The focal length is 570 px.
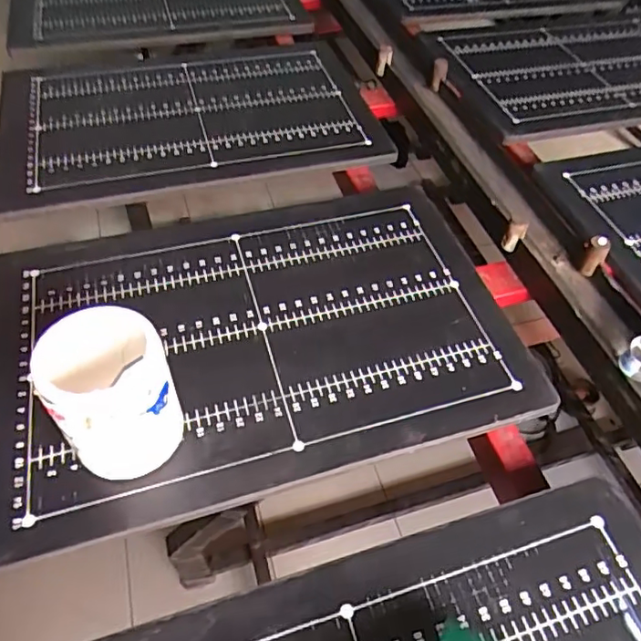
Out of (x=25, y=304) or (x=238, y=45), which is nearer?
(x=25, y=304)

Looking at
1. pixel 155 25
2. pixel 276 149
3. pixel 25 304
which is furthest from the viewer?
pixel 155 25

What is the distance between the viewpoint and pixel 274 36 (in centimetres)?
130.1

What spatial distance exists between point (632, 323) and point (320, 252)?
408mm

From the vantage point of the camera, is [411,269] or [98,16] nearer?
[411,269]

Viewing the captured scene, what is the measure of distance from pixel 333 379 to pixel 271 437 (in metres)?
0.093

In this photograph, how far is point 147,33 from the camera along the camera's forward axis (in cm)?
119.0

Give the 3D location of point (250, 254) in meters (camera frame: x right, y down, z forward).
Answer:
(-0.093, -0.087, 0.761)

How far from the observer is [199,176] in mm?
895

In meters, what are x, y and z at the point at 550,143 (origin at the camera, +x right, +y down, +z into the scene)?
(0.422, -0.325, 1.023)

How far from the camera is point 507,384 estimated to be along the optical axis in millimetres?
640

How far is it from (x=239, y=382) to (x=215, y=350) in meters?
0.061

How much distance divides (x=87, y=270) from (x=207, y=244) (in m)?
0.155

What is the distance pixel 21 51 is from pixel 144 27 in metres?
0.249

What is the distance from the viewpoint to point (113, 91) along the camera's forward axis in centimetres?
106.5

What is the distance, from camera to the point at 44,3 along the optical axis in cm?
125.2

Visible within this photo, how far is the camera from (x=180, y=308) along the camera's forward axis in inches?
27.63

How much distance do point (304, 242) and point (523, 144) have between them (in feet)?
1.581

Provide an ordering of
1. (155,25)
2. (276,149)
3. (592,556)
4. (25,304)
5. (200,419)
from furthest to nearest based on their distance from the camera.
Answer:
(155,25)
(276,149)
(25,304)
(200,419)
(592,556)

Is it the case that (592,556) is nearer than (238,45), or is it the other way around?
(592,556)

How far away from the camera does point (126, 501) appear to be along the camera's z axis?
0.546 meters

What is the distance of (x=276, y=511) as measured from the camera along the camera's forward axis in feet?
4.626

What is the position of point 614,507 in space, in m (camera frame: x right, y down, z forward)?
(0.281, 0.179, 0.547)
